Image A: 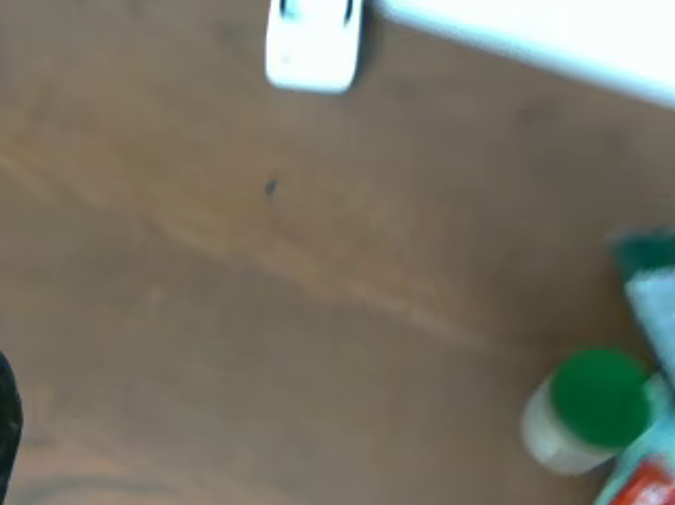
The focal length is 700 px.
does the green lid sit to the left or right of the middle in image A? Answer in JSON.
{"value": "right"}
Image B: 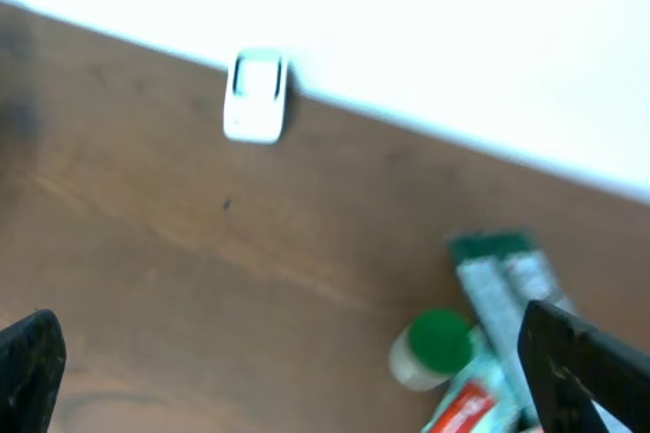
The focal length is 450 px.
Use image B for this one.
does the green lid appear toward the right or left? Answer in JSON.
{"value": "right"}
